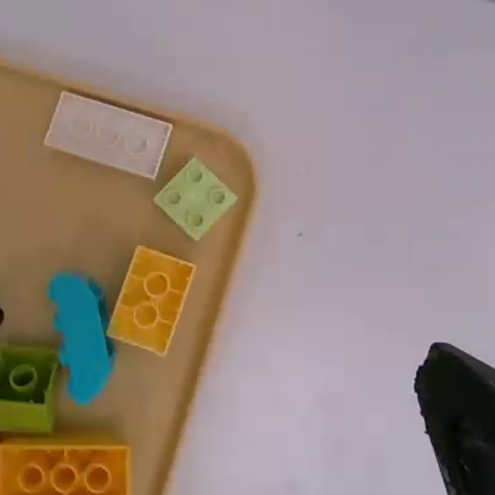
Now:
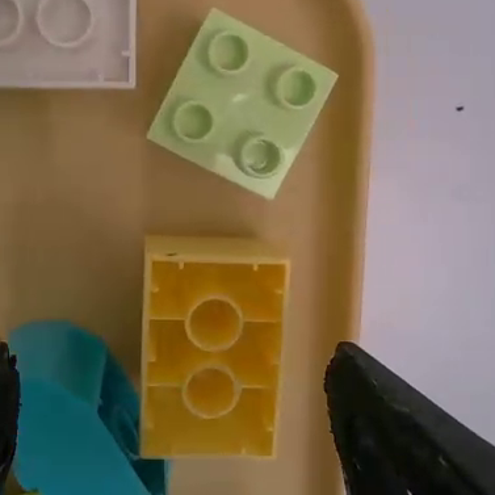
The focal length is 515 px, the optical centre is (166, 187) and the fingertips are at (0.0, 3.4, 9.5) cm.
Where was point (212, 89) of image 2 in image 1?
[184, 187]
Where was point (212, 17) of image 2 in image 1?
[193, 160]
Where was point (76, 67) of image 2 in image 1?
[134, 164]
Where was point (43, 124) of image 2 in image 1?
[111, 183]
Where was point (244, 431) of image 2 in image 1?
[155, 340]
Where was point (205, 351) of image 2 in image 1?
[149, 296]
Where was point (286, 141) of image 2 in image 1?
[208, 216]
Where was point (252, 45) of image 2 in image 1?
[205, 175]
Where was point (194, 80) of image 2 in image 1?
[178, 182]
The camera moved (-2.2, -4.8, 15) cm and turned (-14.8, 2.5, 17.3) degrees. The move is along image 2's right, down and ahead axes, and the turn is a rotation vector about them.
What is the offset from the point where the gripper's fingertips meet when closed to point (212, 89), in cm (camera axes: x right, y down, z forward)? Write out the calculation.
Same point in image 1: (184, 187)
Lens distortion: small
Without the rotation = (184, 187) rotated by (14.8, -2.5, -17.3) degrees = (141, 51)
Disparity in x = 141 − 212 = -71 px
Pixels from centre = 141 − 166 = -25 px
Depth = (focal length × move right − pixels from centre × move ahead) / disparity = (515 × (-2.2) − (-25) × 15) / (-71) = (-1133 − (-375)) / (-71) = -758 / (-71) = 10.7 cm
Right of the camera = (x − centre x) × depth / focal length = (212 − 166) × 10.7 / 515 = 1.0 cm
Down from the camera = (y − centre y) × depth / focal length = (89 − 187) × 10.7 / 515 = -2.0 cm
Offset = (right, down, depth) − fingertips = (1.0, -2.0, 10.7) − (0.0, 3.4, 9.5) = (1.0, -5.4, 1.2) cm
Is that point where the fingertips would close? no
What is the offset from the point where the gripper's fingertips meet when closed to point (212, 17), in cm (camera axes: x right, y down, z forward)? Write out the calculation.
Same point in image 1: (193, 160)
Lens distortion: small
Without the rotation = (193, 160) rotated by (14.8, -2.5, -17.3) degrees = (141, 20)
Disparity in x = 141 − 212 = -71 px
Pixels from centre = 141 − 166 = -25 px
Depth = (focal length × move right − pixels from centre × move ahead) / disparity = (515 × (-2.2) − (-25) × 15) / (-71) = (-1133 − (-375)) / (-71) = -758 / (-71) = 10.7 cm
Right of the camera = (x − centre x) × depth / focal length = (212 − 166) × 10.7 / 515 = 1.0 cm
Down from the camera = (y − centre y) × depth / focal length = (17 − 187) × 10.7 / 515 = -3.5 cm
Offset = (right, down, depth) − fingertips = (1.0, -3.5, 10.7) − (0.0, 3.4, 9.5) = (1.0, -6.9, 1.2) cm
Is that point where the fingertips would close? no
